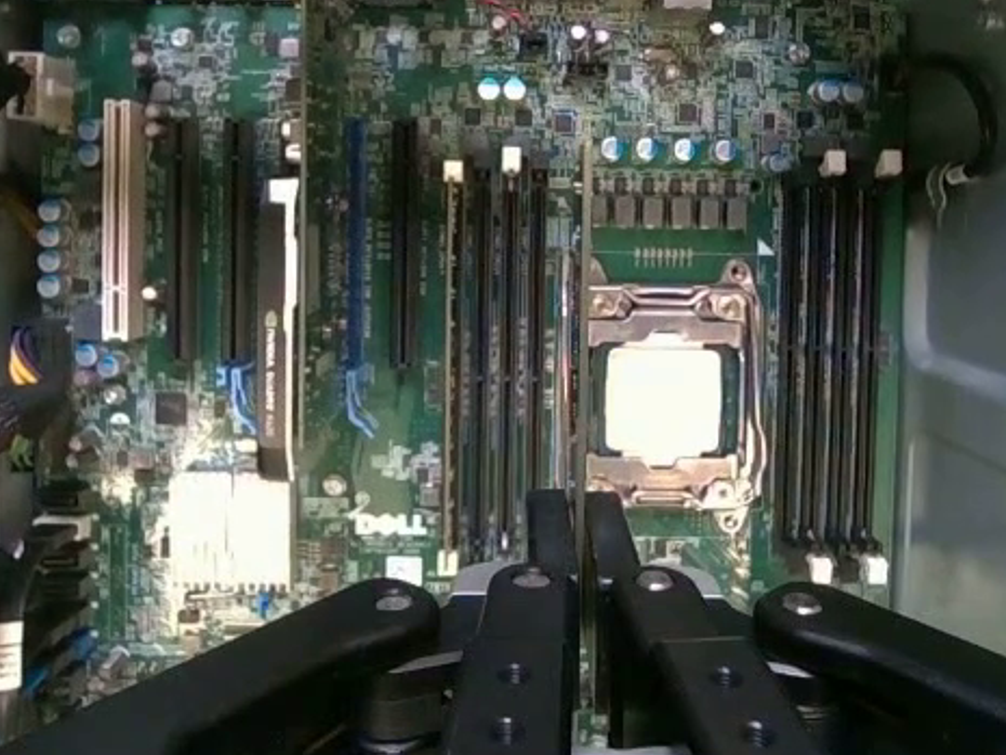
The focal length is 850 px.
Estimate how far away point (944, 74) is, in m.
0.287
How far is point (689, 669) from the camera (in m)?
0.085
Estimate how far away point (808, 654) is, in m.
0.095
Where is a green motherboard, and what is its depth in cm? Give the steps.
Pixel: (632, 143)
Edge pixels: (77, 343), (896, 299)
Apparent size = sqrt((896 - 77)**2 + (343 - 299)**2) = 820 px
Real size ~ 30.5 cm
Depth = focal length * real size / apparent size = 850 * 30.5 / 820 = 31.6 cm
